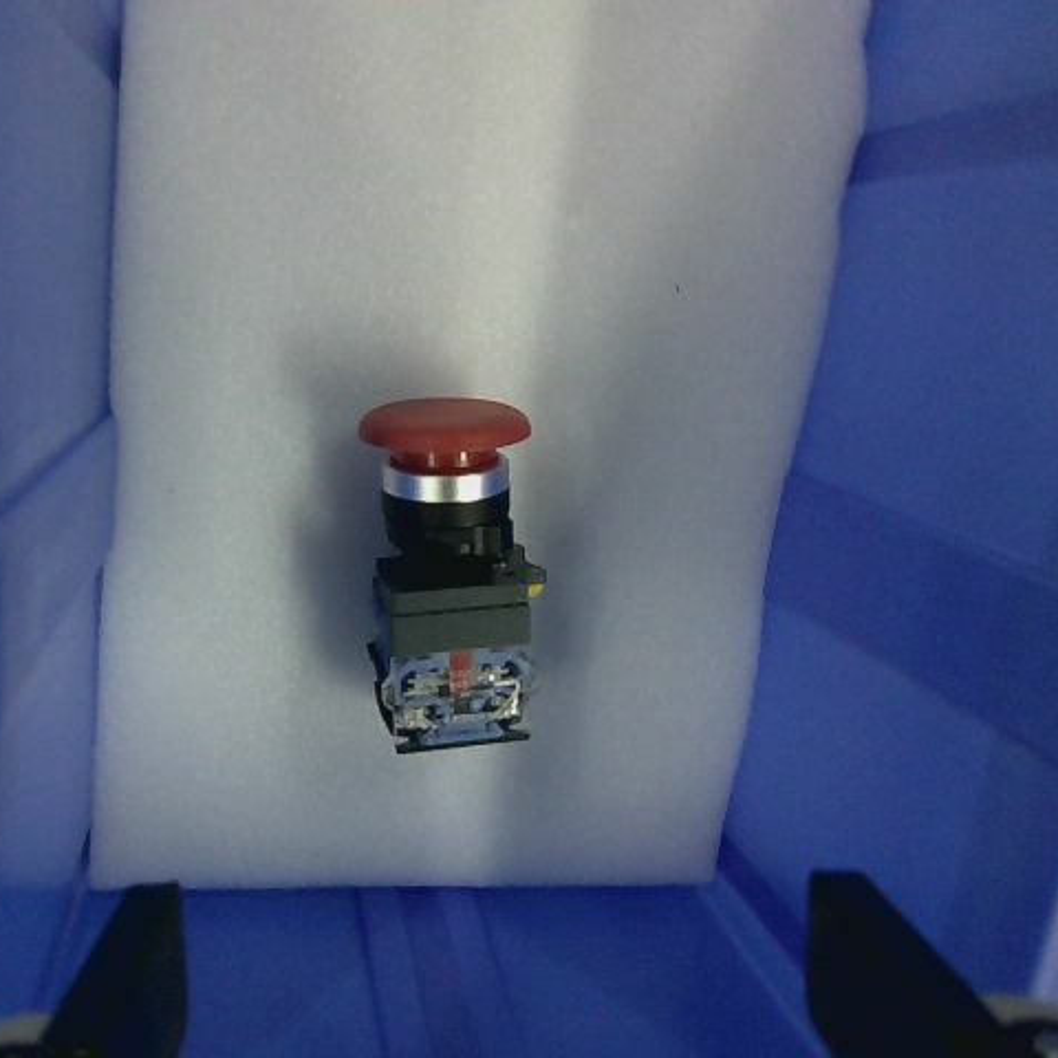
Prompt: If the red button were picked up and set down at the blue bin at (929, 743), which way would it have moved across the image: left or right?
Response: Right.

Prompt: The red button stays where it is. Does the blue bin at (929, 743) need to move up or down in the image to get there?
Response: Up.

